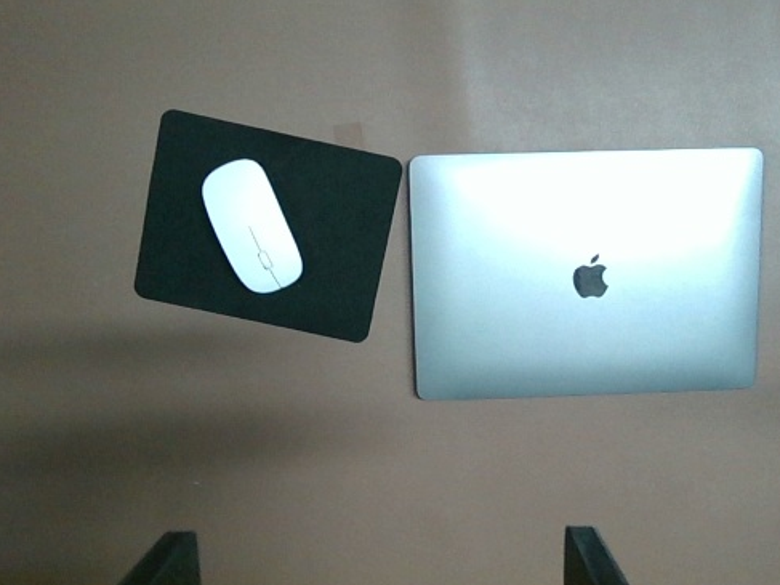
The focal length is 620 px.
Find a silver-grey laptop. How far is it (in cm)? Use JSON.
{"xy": [577, 273], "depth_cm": 53.7}
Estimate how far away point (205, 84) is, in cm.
51.5
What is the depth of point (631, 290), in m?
0.541
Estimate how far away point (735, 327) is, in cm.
54.8
